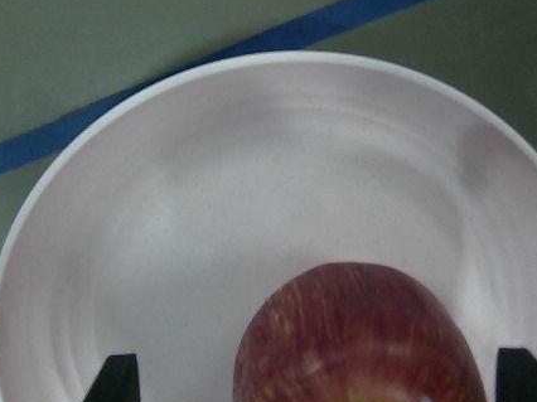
> What's the left-right, up-down, front-back correction to get the jaws on the red apple?
9 millimeters right, 8 millimeters up and 15 millimeters back in the hand's frame.
> How far is the plate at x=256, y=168 displaced sideways from the gripper fingers?
It's 16 millimeters left.
> Give me the range from the camera to the plate.
196 millimeters or so.
